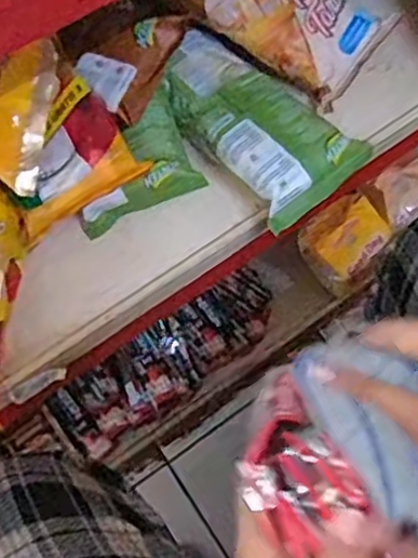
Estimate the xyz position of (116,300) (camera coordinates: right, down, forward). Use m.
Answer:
(-0.084, 0.018, 0.650)

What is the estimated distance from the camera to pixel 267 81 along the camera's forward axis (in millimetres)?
679

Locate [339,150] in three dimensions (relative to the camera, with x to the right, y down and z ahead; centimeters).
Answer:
(12.0, -11.8, 64.3)

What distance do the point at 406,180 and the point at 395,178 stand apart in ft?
0.053

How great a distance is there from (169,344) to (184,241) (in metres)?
0.347

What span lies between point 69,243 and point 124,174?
0.112 meters

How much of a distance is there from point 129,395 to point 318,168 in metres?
0.460

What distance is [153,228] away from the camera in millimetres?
680

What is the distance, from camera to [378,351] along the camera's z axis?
289 mm

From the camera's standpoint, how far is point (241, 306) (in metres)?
1.045

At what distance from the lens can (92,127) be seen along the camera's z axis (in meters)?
0.597

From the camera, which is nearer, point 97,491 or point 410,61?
point 97,491

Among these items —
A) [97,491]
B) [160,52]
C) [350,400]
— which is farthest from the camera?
[160,52]

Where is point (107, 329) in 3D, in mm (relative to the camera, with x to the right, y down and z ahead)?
(-89, 43, 637)

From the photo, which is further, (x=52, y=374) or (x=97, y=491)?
(x=52, y=374)

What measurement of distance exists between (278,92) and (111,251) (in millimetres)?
221

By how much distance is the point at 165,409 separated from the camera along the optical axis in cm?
97.7

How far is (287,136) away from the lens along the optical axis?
642mm

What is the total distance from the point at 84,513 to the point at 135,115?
1.046 feet

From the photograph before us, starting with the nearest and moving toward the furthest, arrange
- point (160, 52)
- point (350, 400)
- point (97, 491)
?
point (350, 400) < point (97, 491) < point (160, 52)

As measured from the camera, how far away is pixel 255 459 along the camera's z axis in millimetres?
289

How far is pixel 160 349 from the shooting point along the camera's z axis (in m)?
0.985
